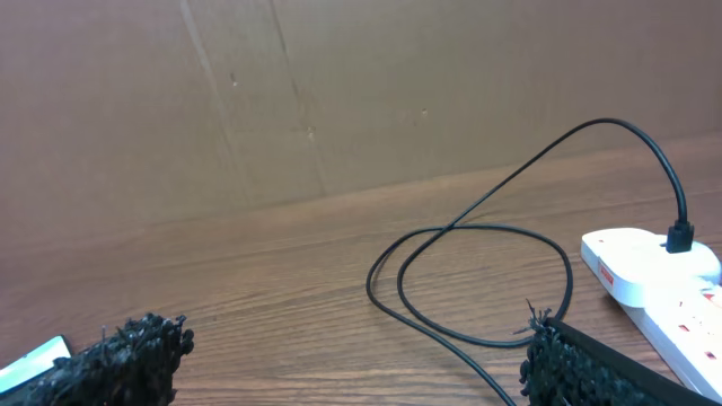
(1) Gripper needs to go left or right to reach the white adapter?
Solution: Right.
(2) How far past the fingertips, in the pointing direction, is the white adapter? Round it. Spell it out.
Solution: Fourteen centimetres.
